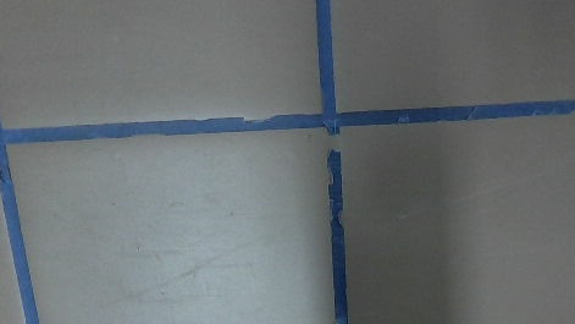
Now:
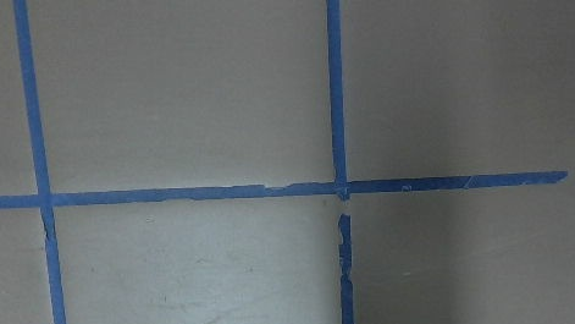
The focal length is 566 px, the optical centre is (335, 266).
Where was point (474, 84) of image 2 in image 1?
out of view
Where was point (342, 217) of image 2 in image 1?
[331, 153]
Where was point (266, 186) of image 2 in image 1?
[246, 119]
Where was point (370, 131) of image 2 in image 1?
[362, 54]
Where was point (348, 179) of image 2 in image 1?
[338, 110]
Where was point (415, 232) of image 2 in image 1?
[413, 170]
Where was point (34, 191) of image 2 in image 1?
out of view
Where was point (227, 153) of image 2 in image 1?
[200, 81]
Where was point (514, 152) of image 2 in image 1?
[524, 77]
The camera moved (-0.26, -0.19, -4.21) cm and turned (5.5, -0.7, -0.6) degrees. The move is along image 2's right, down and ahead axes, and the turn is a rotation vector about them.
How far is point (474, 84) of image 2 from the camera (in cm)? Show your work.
Match in image 1: out of view, so can't triangulate
Depth ≈ 45.1 cm
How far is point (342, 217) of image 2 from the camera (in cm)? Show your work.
Match in image 1: (331, 153)
Lens distortion: small
Corrected for the turn = (331, 153) rotated by (-5.5, 0.7, 0.6) degrees = (339, 209)
Parallax in y = 209 − 217 = -8 px, too small to triangulate
Depth ≈ 46.6 cm
